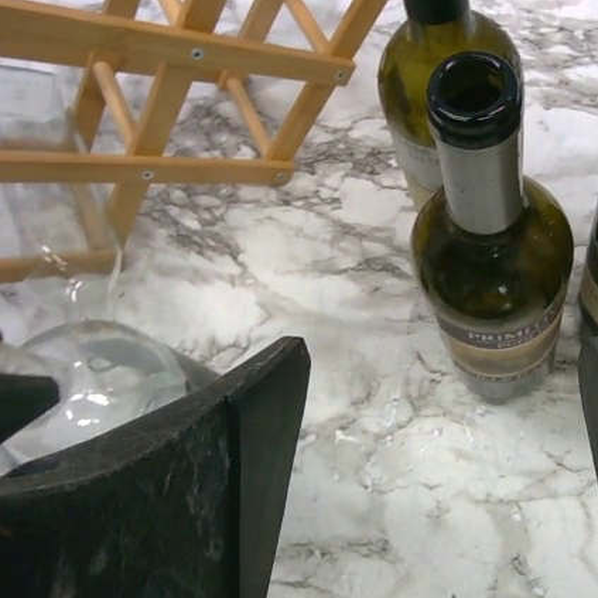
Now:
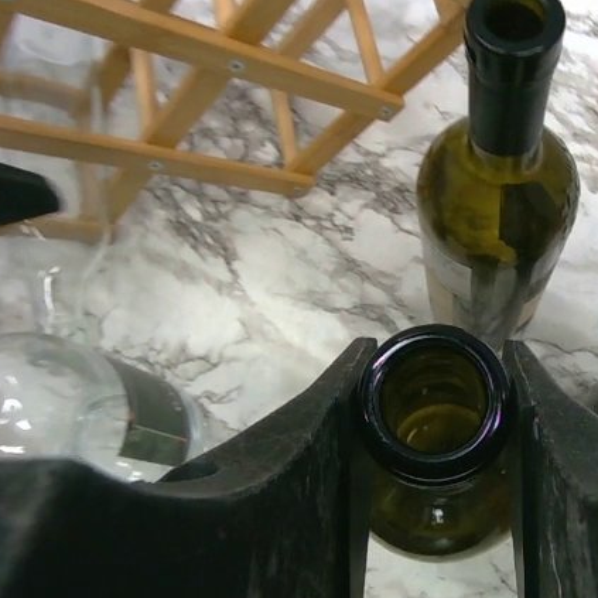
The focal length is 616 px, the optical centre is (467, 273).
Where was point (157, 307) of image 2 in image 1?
[180, 313]
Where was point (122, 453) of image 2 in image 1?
hidden
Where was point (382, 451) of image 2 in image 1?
moved
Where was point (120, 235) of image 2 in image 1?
[130, 260]
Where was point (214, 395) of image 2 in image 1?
hidden
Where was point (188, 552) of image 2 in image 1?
on the gripper
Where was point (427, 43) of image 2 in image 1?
out of view
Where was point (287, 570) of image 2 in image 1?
on the gripper
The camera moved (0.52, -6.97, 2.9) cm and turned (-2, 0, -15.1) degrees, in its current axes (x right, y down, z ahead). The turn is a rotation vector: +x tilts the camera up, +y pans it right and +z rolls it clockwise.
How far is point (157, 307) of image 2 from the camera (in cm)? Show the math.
Match in image 1: (180, 313)
Lens distortion: small
Corrected for the turn = (180, 313) rotated by (2, 0, 15.1) degrees = (182, 216)
Disparity in y = 216 - 307 = -91 px
Pixels from centre = 216 - 273 = -57 px
Depth = (focal length * move down - pixels from centre * move ahead) / disparity = (616 * (-6.97) - (-57) * 2.9) / (-91) = (-4293.52 - (-165.3)) / (-91) = -4128.22 / (-91) = 45.4 cm
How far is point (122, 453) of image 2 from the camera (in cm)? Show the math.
Match in image 1: hidden, so can't triangulate
Depth by eye ≈ 30.6 cm
